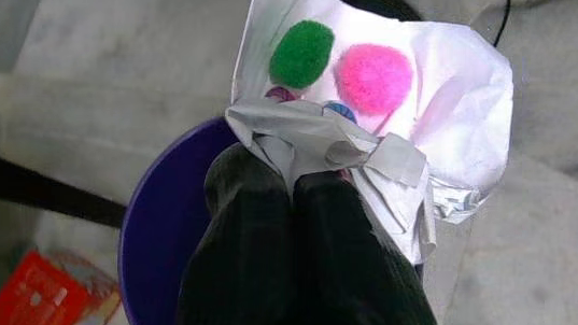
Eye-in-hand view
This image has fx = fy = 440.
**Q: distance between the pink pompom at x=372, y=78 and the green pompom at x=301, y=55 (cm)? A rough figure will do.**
Just about 2 cm.

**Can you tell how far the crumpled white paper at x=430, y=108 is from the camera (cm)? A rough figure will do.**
Maybe 12 cm.

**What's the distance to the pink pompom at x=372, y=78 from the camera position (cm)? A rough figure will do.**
Around 12 cm.

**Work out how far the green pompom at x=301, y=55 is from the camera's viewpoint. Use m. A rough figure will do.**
Looks like 0.11 m.

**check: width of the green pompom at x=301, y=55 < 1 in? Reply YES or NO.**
YES

